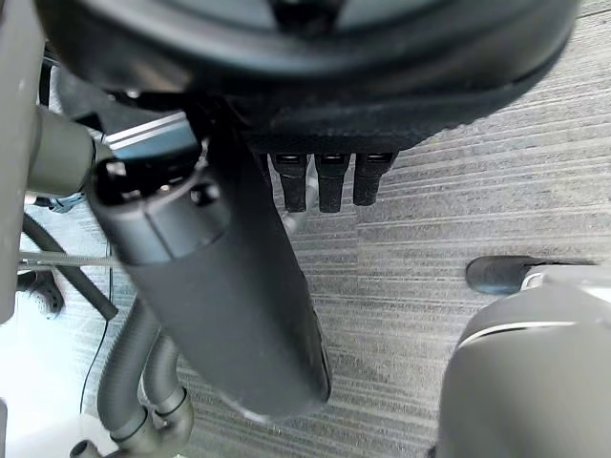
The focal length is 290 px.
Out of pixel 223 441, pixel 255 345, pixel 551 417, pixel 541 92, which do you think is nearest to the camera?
pixel 255 345

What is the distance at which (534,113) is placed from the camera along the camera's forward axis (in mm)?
537

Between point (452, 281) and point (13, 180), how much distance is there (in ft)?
2.04

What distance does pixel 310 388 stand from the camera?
0.08 meters

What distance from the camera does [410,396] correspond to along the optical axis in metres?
0.59

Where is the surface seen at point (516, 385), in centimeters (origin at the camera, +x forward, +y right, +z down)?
(11.5, 8.3, 6.1)

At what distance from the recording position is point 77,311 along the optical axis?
3.340 ft

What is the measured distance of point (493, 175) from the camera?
0.56 metres

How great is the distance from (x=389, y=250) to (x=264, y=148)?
557mm

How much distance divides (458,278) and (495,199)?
166mm

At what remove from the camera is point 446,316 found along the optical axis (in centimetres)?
57.1

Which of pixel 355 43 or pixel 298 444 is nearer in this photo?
pixel 355 43

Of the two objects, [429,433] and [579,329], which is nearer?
[579,329]

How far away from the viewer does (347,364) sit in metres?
0.63

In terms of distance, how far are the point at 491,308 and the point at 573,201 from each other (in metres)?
0.50

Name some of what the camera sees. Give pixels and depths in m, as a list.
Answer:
- floor (458, 191): 0.581 m

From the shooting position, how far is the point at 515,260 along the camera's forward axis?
50.3 centimetres

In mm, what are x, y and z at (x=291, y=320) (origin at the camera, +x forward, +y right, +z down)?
(71, -5, 21)
